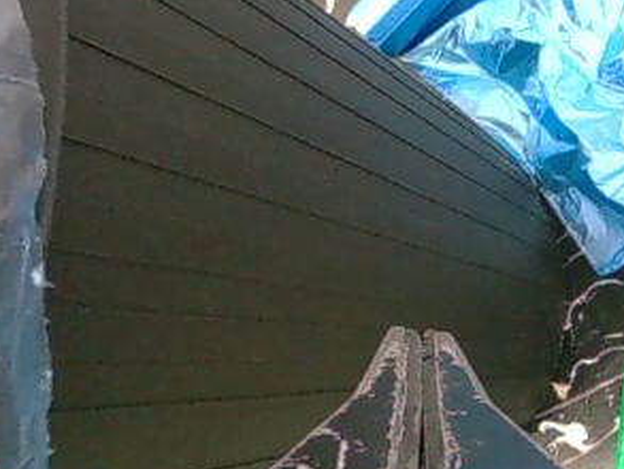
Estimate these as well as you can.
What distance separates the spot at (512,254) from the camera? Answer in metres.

The spot at (512,254) is at a depth of 0.298 metres.

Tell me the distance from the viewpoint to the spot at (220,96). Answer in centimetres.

In this image, the depth of the spot at (220,96) is roughly 17.9 centimetres.

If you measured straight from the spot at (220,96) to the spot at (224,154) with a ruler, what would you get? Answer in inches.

From the spot at (220,96) to the spot at (224,154) it is 0.5 inches.

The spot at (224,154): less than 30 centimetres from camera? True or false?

True.

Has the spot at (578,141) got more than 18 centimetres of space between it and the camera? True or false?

True.

